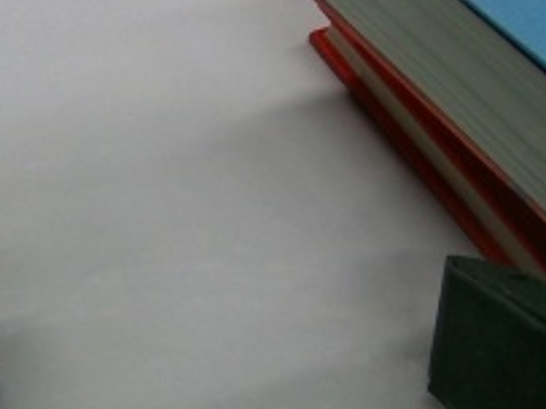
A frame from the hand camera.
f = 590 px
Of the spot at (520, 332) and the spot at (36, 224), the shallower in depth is the spot at (520, 332).
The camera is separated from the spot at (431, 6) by 10.6 centimeters.
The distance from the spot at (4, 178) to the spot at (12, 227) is 1.3 centimeters.
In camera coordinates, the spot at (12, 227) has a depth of 11.2 centimeters.
